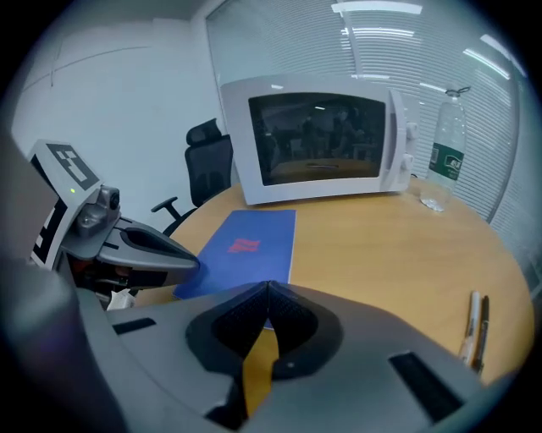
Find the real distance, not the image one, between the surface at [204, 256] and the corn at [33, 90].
I don't see the corn anywhere in the frame.
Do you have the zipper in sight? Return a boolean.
false
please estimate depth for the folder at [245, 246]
I'd estimate 19.7cm.
